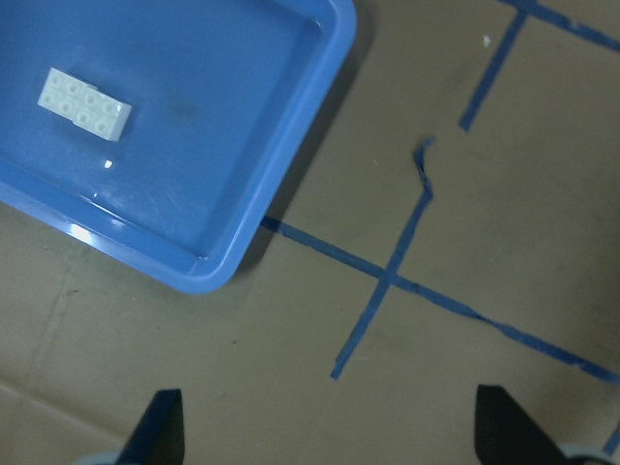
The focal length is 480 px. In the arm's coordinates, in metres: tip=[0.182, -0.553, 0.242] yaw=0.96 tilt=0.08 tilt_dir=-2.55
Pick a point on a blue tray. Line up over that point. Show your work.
Blue tray: at (223, 63)
Spot straight below the gripper: (327, 274)
Error right in the image ≈ -0.083 m
Error up in the image ≈ 0.175 m
Image right, in the arm's axes = (cos(yaw), sin(yaw)) = (cos(0.96), sin(0.96)) = (0.574, 0.819)
Image up, in the arm's axes = (-sin(yaw), cos(yaw)) = (-0.819, 0.574)
Move = error right × image right + error up × image up = -0.083 × (0.574, 0.819) + 0.175 × (-0.819, 0.574) = (-0.191, 0.032) m
New position = tip + move = (0.182, -0.553) + (-0.191, 0.032) = (-0.009, -0.521) m
Length of the move = √((-0.191)² + 0.032²) = 0.194 m
Lined up before the move (within 0.02 m)? 0.194 ≥ 0.02, so no
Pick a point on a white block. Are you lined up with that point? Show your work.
White block: at (66, 95)
Spot straight below the gripper: (327, 274)
Error right in the image ≈ -0.205 m
Error up in the image ≈ 0.150 m
Image right, in the arm's axes = (cos(yaw), sin(yaw)) = (cos(0.96), sin(0.96)) = (0.574, 0.819)
Image up, in the arm's axes = (-sin(yaw), cos(yaw)) = (-0.819, 0.574)
Move = error right × image right + error up × image up = -0.205 × (0.574, 0.819) + 0.150 × (-0.819, 0.574) = (-0.241, -0.082) m
New position = tip + move = (0.182, -0.553) + (-0.241, -0.082) = (-0.059, -0.635) m
Length of the move = √((-0.241)² + (-0.082)²) = 0.255 m
Lined up (within 0.02 m)? 0.255 ≥ 0.02, so no
